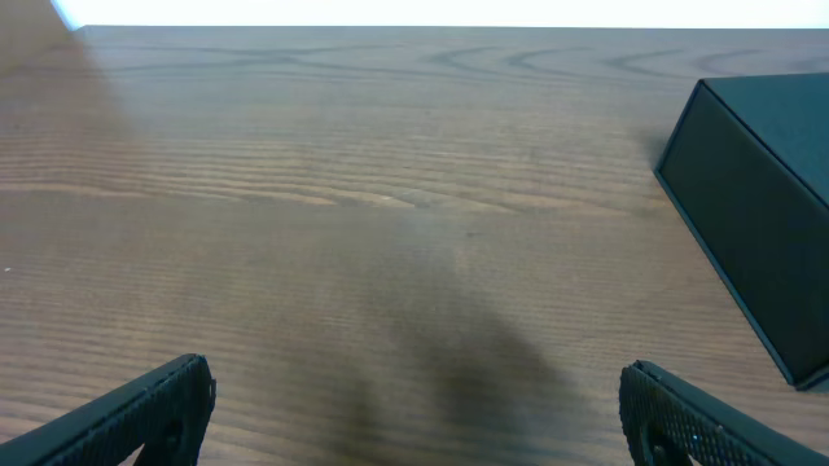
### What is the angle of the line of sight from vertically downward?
43 deg

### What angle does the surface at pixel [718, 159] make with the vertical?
1 deg

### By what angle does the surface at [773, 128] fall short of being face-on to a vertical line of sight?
1 deg

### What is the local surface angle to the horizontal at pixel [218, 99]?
0 deg

